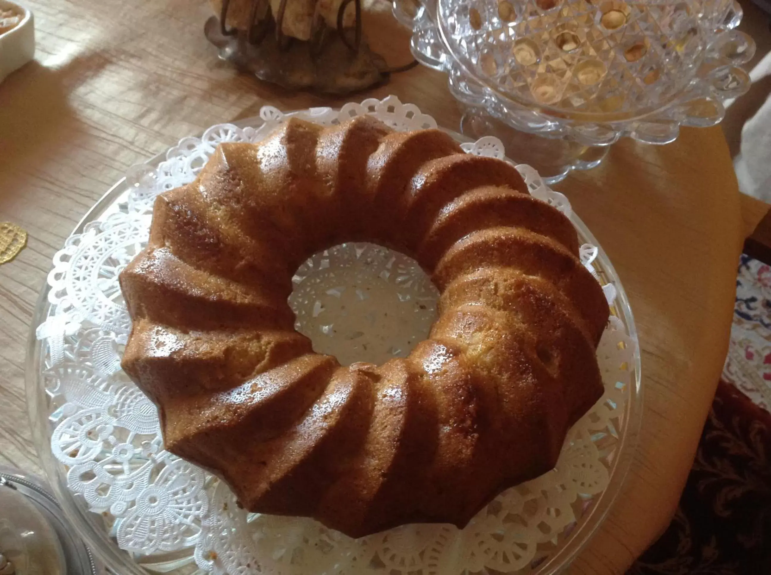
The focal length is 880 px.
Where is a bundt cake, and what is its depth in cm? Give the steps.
Position in the image: (363, 409)
Edges: (124, 289), (598, 370)
Apparent size = √((598 − 124)² + (370 − 289)²) = 481 px
Physical size ≈ 24.5 cm
Depth = focal length × physical size / apparent size = 880 × 24.5 / 481 = 44.8 cm
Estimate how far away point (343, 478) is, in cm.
42.5
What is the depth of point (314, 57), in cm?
63.5
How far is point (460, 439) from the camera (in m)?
0.426
